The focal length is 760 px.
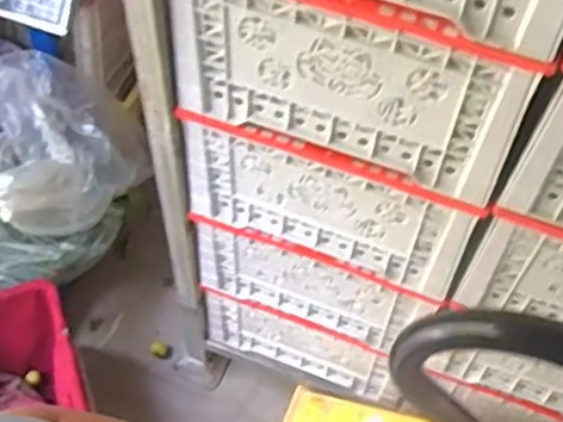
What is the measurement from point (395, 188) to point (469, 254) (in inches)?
5.54

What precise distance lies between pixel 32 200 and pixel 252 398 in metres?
0.61

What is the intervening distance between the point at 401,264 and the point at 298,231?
15.9cm

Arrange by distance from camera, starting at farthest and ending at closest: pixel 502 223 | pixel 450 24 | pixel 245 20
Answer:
1. pixel 502 223
2. pixel 245 20
3. pixel 450 24

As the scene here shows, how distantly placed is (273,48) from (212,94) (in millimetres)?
127

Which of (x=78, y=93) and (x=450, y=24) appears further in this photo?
(x=78, y=93)

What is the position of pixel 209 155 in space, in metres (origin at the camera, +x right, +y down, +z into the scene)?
(-0.101, -0.075, 1.063)

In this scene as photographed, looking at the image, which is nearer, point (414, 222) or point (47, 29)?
point (414, 222)

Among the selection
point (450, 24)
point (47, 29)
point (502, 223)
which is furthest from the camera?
point (47, 29)

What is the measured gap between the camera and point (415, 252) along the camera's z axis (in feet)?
3.48

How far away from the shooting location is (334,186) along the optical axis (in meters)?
1.02

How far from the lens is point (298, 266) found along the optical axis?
1.21 meters

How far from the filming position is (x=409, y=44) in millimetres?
791

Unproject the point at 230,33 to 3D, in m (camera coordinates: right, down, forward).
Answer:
(-0.058, -0.198, 0.879)

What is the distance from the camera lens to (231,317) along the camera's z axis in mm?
1469

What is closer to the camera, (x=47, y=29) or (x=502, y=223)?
(x=502, y=223)

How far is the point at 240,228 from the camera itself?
1.18 metres

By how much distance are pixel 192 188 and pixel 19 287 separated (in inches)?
20.60

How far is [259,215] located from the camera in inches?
45.00

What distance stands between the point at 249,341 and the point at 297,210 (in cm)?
50.9

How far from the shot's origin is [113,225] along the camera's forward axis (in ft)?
5.37

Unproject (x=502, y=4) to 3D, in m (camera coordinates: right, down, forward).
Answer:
(0.204, -0.189, 0.722)

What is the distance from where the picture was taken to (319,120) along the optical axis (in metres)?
0.94
